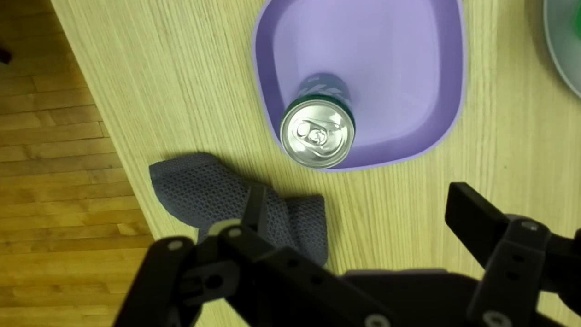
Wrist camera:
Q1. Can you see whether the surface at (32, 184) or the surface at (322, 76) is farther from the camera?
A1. the surface at (32, 184)

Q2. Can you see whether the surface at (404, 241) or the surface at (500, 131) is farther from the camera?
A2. the surface at (404, 241)

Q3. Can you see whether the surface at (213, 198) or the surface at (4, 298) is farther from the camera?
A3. the surface at (4, 298)

